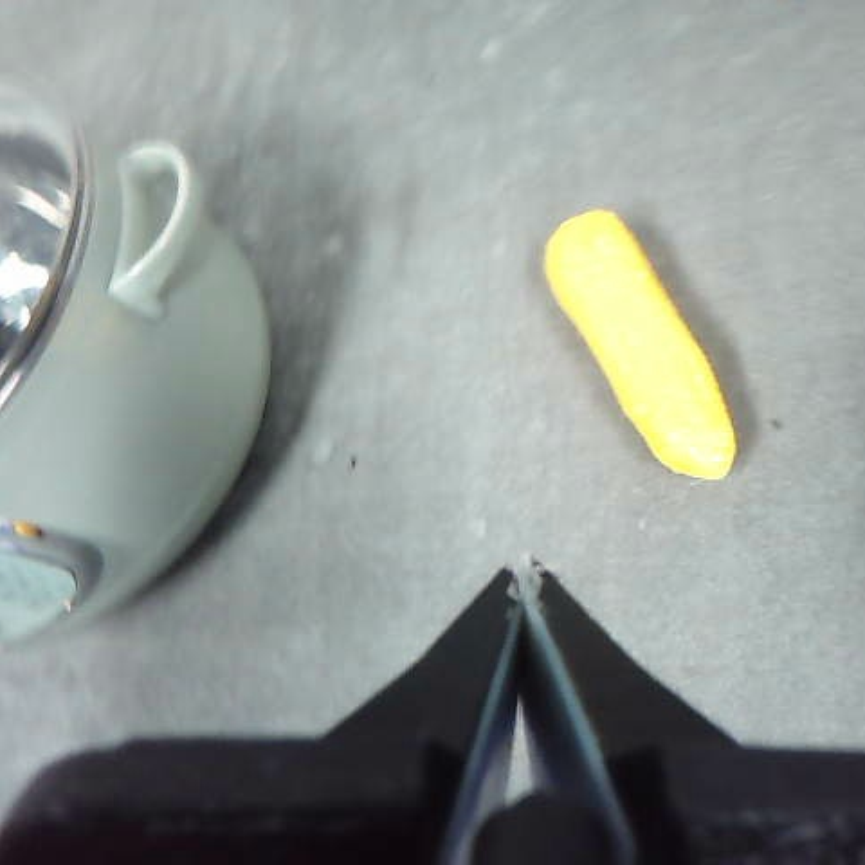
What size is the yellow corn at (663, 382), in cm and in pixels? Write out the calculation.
Real span ≈ 13.0 cm
Endpoints: (568, 222), (720, 478)
Span in the image = √((720 − 568)² + (478 − 222)²) = 298 px
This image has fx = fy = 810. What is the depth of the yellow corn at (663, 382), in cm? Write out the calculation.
Depth = focal length × real span / span in the image = 810 × 13.0 / 298 = 35.3 cm
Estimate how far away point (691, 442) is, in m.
0.311
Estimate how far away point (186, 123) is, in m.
0.534
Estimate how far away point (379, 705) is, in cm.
8.5
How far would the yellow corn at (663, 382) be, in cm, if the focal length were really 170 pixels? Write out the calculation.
Depth = focal length × real span / span in the image = 170 × 13.0 / 298 = 7.4 cm
